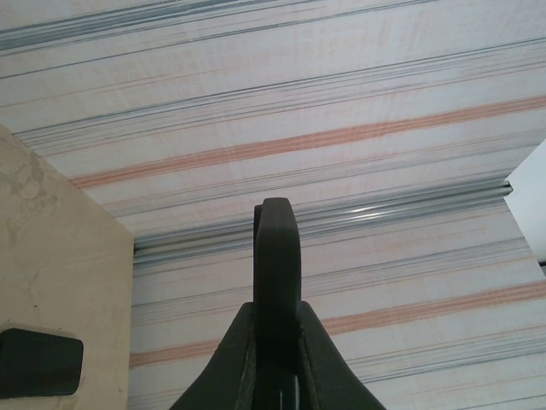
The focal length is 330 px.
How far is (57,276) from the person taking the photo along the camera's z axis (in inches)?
19.85

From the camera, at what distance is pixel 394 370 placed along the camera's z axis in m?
0.69

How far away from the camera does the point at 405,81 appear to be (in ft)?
1.62

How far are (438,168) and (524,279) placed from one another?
327 millimetres

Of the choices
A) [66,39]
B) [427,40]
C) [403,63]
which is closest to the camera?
[66,39]

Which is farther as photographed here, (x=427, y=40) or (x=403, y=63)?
(x=403, y=63)

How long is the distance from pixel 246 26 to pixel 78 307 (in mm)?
499

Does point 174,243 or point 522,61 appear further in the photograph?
point 174,243

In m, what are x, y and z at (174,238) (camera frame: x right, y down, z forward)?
(-0.238, 0.090, 0.830)

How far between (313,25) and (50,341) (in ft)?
1.76

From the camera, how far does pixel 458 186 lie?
0.82 m

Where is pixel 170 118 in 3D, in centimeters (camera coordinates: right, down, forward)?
(-14.7, -12.5, 49.0)

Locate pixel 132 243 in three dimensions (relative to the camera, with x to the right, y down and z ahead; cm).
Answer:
(-32.4, 9.5, 78.5)

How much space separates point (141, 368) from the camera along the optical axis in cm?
72.8

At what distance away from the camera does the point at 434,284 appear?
0.77m

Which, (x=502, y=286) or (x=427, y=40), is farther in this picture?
(x=502, y=286)

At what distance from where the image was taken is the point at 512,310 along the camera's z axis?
727 mm

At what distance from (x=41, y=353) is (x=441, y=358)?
0.73 m

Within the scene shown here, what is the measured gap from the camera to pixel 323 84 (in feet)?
1.56

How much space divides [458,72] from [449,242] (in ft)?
1.49

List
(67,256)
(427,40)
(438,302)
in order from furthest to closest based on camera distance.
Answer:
(438,302) → (67,256) → (427,40)

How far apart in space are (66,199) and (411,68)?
58.7cm

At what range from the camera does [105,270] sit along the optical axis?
0.64 m
